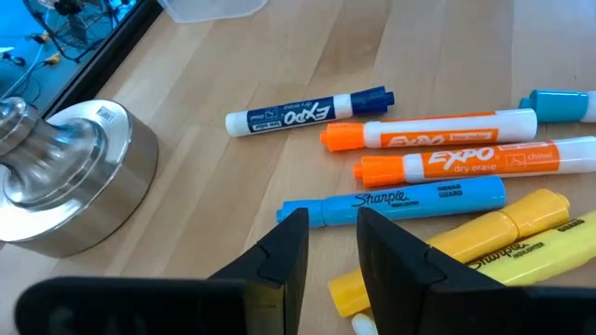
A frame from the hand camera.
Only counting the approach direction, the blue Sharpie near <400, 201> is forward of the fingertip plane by 0.049 meters.
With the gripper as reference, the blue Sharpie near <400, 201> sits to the right.
